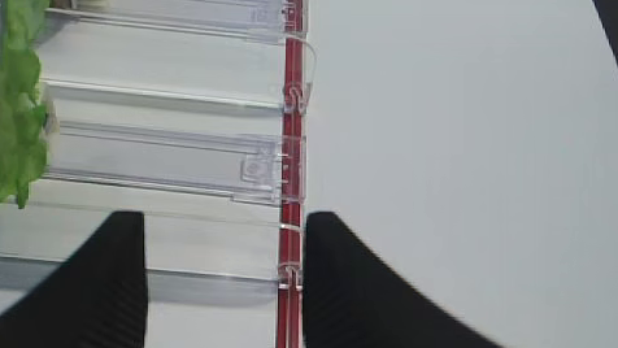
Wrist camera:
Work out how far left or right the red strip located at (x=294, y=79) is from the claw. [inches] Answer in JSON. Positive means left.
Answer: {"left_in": -1.6}
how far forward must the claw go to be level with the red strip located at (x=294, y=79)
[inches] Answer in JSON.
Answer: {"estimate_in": 9.9}
